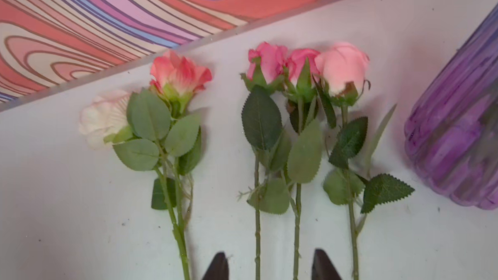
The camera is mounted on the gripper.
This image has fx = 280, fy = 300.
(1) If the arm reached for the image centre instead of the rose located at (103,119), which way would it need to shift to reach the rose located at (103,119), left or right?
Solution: left
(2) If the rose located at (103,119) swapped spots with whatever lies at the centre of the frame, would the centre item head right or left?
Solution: left
